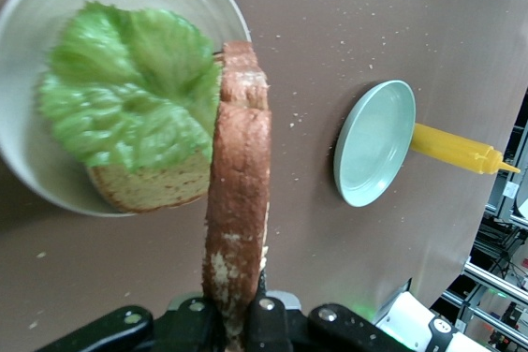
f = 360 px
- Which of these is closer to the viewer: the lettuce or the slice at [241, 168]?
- The slice
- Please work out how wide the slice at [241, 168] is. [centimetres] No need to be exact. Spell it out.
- Two centimetres
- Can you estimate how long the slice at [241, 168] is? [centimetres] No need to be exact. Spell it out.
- Eleven centimetres
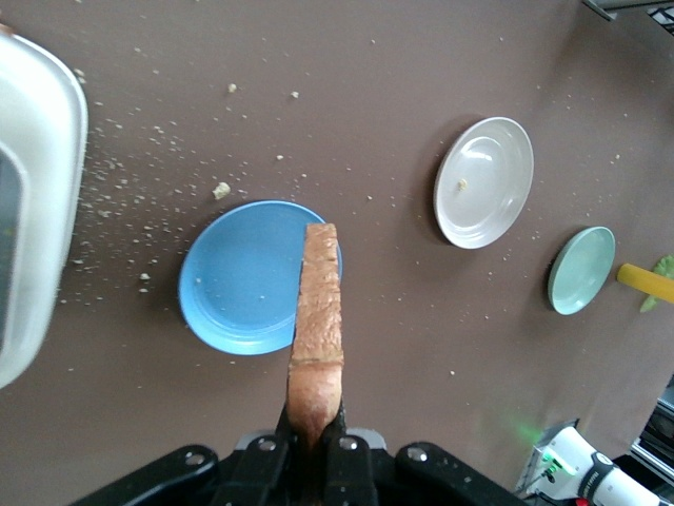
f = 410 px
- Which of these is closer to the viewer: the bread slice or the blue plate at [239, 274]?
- The bread slice
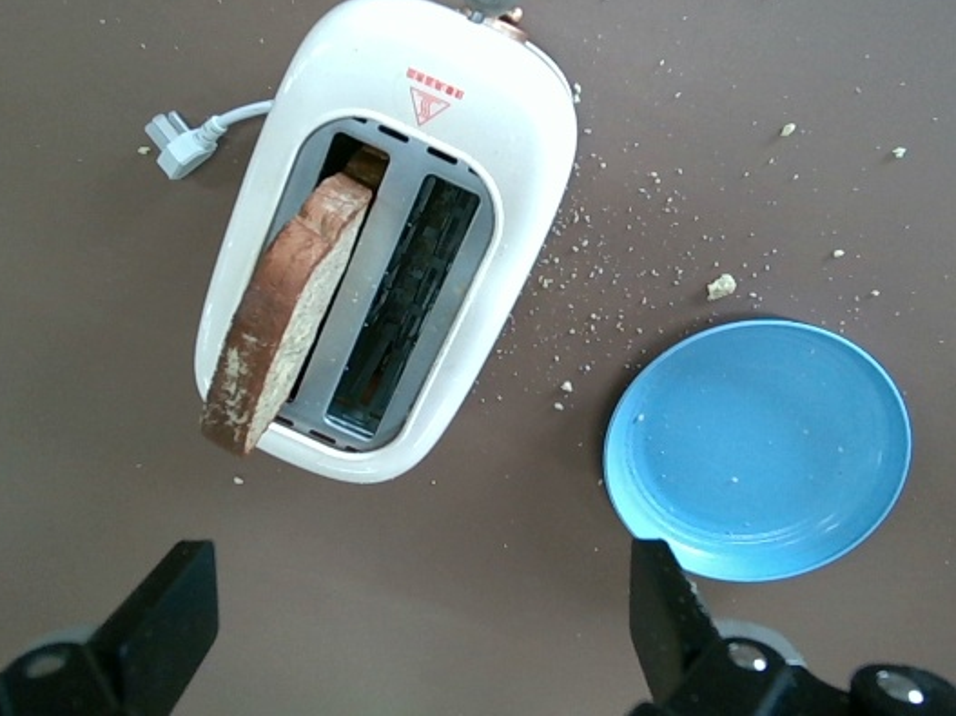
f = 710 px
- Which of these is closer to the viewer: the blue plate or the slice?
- The slice
